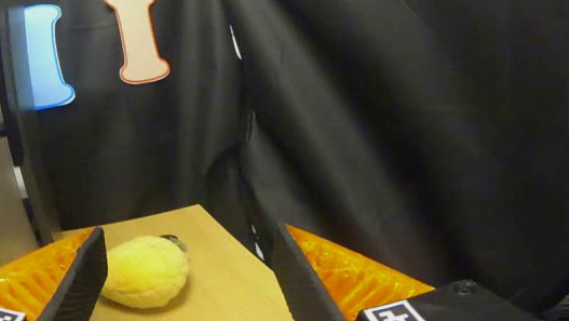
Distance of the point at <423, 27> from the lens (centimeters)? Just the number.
59.4
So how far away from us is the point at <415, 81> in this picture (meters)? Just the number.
0.647
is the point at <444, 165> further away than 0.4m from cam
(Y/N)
Y
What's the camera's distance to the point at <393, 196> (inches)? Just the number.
30.2
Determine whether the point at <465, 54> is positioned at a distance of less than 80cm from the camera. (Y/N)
Y
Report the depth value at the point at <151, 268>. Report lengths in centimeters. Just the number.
59.2
